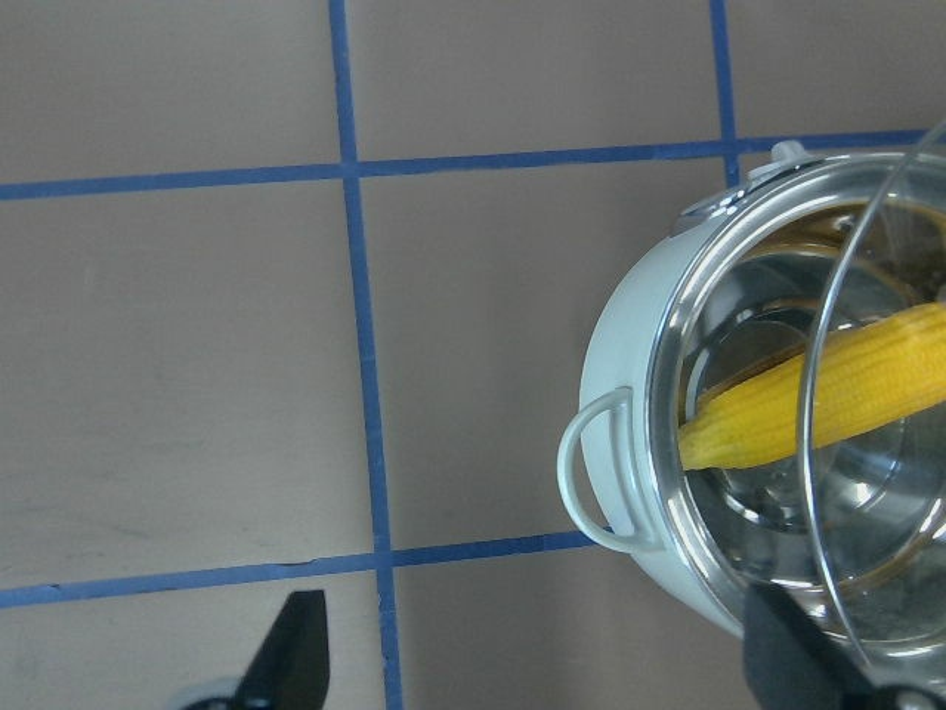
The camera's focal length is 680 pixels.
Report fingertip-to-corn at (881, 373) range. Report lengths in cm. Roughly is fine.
27 cm.
